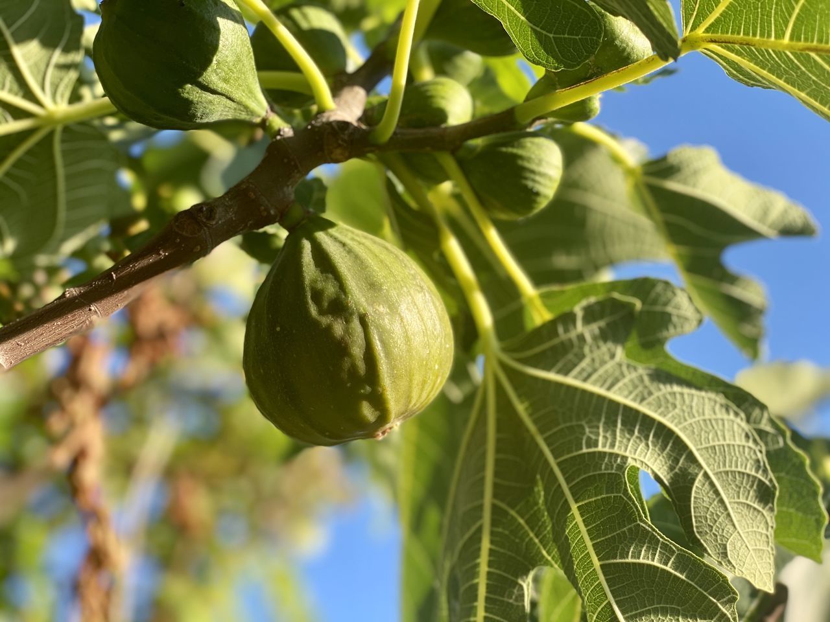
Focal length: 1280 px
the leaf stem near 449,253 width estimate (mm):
4
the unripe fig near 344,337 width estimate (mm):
41
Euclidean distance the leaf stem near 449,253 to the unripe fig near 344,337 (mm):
73
